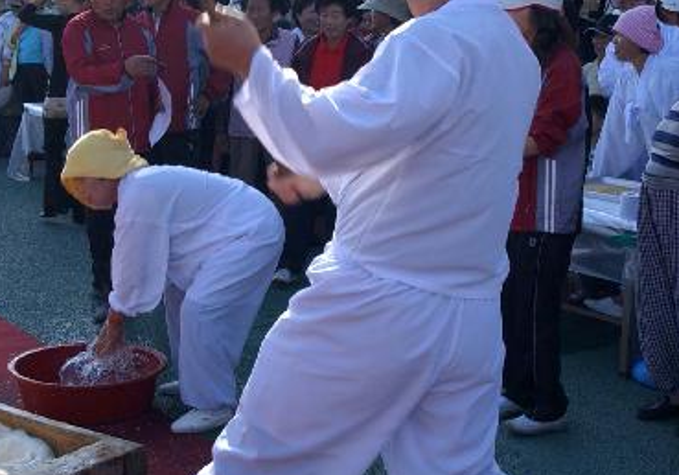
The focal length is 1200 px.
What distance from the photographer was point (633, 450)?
529 centimetres

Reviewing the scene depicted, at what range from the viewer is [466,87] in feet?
9.67

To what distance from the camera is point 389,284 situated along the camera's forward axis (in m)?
3.06

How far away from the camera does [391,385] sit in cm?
309

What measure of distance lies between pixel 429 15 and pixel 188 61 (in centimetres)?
479

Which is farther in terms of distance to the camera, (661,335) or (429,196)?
(661,335)

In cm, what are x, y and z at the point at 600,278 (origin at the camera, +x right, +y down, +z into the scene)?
(150, 24, 701)

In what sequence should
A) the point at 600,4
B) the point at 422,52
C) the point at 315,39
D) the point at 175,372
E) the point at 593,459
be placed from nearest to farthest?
the point at 422,52, the point at 593,459, the point at 175,372, the point at 315,39, the point at 600,4

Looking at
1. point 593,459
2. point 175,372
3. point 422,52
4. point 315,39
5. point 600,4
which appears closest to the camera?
point 422,52

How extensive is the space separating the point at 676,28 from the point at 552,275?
2.97m

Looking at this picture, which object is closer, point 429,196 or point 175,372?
point 429,196

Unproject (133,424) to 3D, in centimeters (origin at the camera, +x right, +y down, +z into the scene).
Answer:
(-94, 85, 543)

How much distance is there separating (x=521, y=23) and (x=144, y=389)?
2.31 m

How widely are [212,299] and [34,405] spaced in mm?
914

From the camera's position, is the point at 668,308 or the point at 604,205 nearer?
the point at 668,308

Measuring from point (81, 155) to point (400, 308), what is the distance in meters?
2.56

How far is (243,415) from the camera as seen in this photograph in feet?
10.7

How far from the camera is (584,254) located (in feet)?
22.2

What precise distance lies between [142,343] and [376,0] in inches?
100

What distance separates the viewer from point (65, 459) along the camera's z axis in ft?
13.9

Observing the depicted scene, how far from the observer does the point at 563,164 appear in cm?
525

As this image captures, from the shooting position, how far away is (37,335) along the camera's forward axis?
6.89 m

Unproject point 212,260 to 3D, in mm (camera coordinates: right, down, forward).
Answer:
(-571, 103, 5390)
